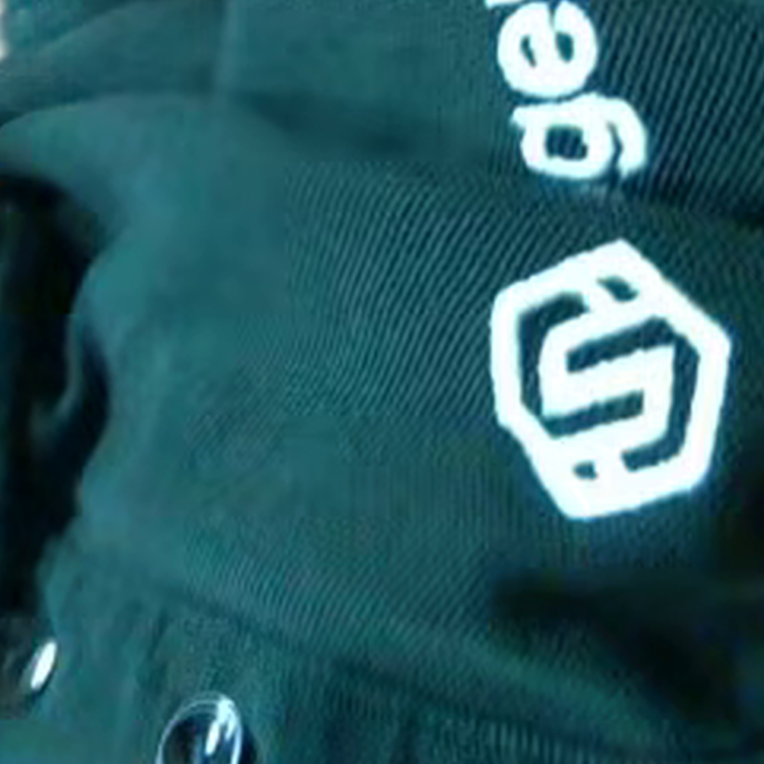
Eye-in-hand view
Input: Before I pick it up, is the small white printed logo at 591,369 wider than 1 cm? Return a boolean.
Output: True
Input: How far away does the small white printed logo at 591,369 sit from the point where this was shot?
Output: Looks like 0.091 m.
